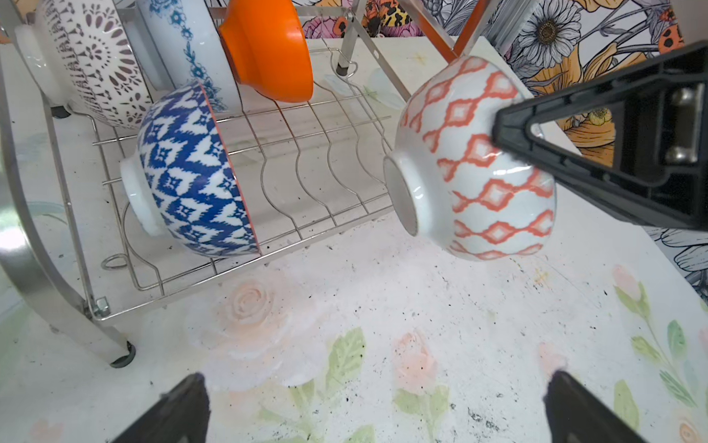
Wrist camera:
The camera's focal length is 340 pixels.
Range to the surface at (265,322) in cm? No need to be exact. Just the number.
30
camera to the patterned bowl at (475,190) distance pls
Answer in cm. No need to be exact. Just the number.
16
Which one is more distant from the lens: the surface at (2,424) or the surface at (499,329)?
surface at (499,329)
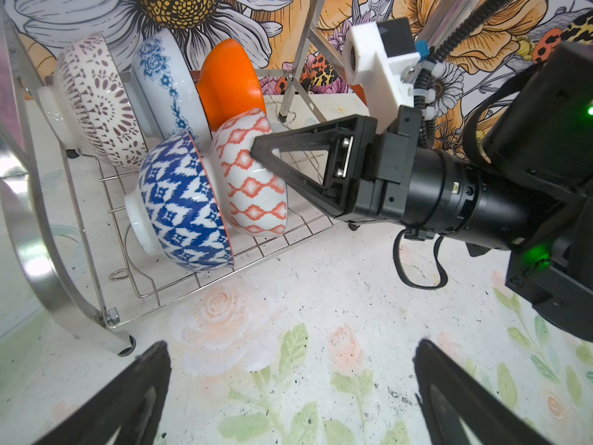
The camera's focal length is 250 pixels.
Range to the dish rack at (35,238) in cm? No need to be exact. Just the number.
12
camera to the surface at (3,134) distance pls
Answer in cm. No need to be exact. Just the number.
11
Which one is more distant from the lens: the surface at (50,424) or the surface at (525,49)?
surface at (525,49)
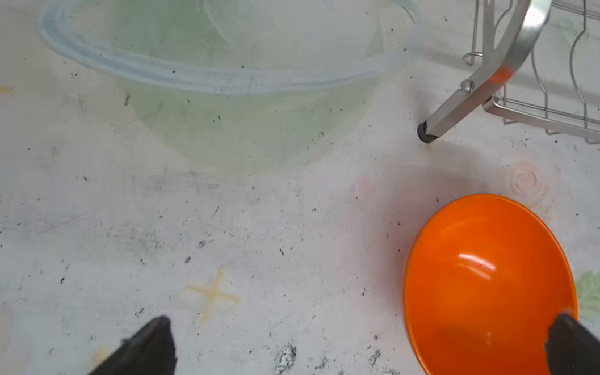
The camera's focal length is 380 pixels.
Range to the orange bowl at (486,307) in cm? No need to be exact. Just the number.
27
camera to the surface at (108,266) distance pls
Answer in cm. No need to be exact. Just the number.
26
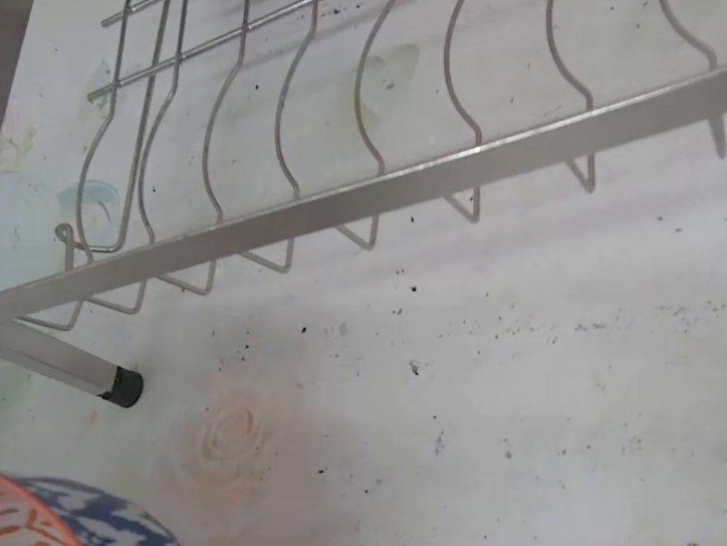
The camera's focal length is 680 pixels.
Range to the surface at (247,456) in cm? No need to be exact. Just the number.
28
camera to the surface at (456,532) distance pls
Answer in cm. No need to be exact. Just the number.
21
